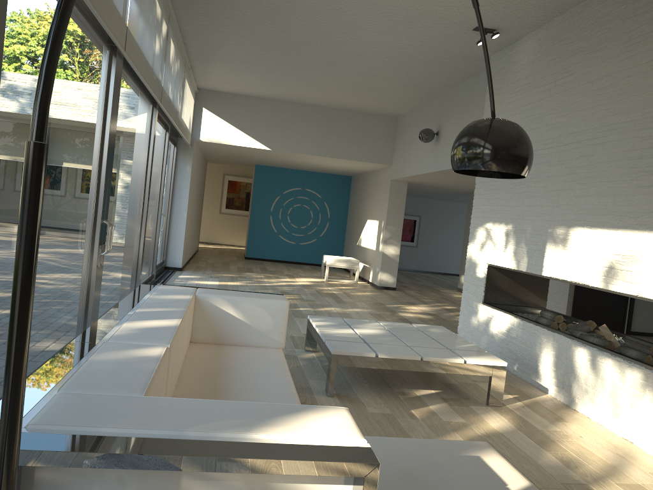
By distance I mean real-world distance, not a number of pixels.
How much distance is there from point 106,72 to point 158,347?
2.34 metres

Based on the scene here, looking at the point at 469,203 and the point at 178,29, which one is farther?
the point at 469,203

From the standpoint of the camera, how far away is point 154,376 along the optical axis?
5.30 ft

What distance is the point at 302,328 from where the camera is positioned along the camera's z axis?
5.78 m

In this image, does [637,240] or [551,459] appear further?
[637,240]

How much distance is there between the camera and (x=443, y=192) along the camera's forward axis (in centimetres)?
1177

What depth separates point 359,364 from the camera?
369 centimetres

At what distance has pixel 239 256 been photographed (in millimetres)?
13582

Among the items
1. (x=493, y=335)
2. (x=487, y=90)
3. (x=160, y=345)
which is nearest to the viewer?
(x=160, y=345)

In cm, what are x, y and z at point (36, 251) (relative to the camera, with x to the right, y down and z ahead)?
(-37, 2, 72)

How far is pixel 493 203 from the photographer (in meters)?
5.57

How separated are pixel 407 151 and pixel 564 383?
18.4 feet

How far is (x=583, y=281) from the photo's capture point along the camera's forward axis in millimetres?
4060

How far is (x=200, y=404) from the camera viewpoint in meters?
1.42

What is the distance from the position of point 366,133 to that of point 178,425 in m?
8.96

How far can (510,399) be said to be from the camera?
4068 mm

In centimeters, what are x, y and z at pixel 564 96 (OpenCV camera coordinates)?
(191, -114, 454)

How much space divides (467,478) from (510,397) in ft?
8.19

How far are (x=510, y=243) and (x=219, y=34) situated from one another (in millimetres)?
3849

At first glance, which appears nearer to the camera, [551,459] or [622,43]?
[551,459]

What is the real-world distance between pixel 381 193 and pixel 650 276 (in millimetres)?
7240

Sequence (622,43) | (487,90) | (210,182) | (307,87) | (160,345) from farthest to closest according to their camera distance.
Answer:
(210,182) → (307,87) → (487,90) → (622,43) → (160,345)

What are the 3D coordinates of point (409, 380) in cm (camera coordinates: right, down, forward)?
(63, 108, 428)
